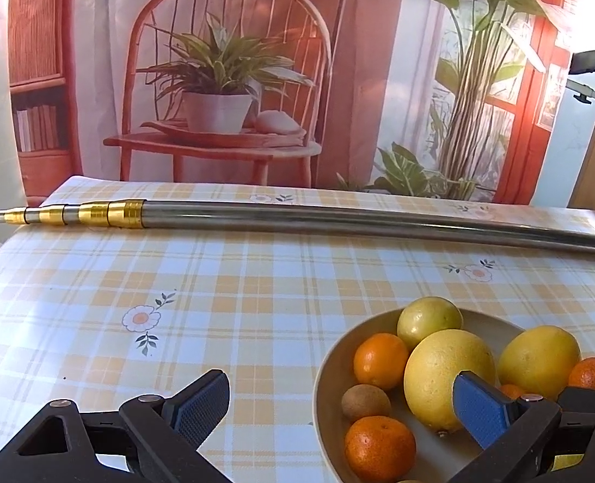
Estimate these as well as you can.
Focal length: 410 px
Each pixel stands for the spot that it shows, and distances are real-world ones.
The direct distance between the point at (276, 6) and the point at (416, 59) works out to 28.5 centimetres.
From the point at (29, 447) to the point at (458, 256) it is 41.8 centimetres.
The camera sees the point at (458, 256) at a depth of 41.4 centimetres.
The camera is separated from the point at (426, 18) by 66.7 centimetres.
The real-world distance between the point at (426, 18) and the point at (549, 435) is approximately 78.1 centimetres.
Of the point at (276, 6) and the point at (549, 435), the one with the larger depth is the point at (276, 6).
